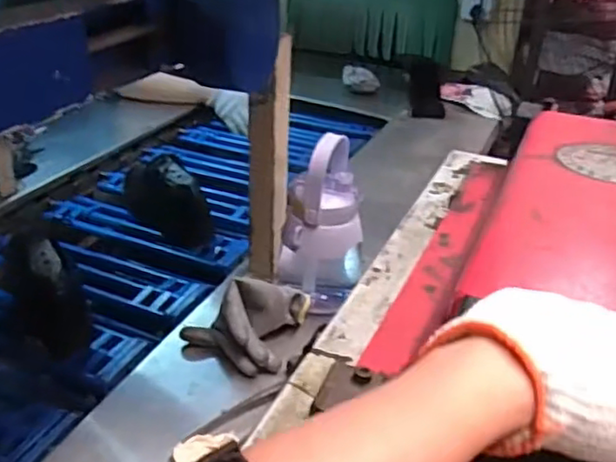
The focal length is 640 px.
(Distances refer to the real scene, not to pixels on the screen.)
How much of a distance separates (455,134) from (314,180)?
0.821m

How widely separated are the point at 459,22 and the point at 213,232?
1200mm

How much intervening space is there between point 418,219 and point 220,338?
27.4 cm

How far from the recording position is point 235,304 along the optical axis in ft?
2.375

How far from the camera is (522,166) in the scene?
0.567 metres

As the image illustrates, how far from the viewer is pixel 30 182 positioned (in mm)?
1131

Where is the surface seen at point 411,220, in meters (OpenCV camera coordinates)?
(0.123, -0.013, 0.763)

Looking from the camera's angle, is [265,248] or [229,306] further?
[265,248]

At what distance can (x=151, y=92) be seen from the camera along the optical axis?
1.663 meters

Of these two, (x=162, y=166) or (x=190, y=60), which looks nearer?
(x=190, y=60)

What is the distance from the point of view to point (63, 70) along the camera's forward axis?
0.487 meters

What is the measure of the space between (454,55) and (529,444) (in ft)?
5.950

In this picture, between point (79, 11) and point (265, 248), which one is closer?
point (79, 11)

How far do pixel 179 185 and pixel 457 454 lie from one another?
31.76 inches

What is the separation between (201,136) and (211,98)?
98mm

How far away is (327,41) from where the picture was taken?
2.078 m

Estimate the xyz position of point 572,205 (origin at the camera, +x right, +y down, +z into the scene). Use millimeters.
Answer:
(202, -20, 496)

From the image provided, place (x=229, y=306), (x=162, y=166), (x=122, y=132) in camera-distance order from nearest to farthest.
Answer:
1. (x=229, y=306)
2. (x=162, y=166)
3. (x=122, y=132)

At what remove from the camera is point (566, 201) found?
1.649 feet

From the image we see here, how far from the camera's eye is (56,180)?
1.167 m

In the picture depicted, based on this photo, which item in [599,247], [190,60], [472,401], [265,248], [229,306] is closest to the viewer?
[472,401]

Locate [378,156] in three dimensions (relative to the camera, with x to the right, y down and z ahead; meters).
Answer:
(0.146, -0.155, 1.322)

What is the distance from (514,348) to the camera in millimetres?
271
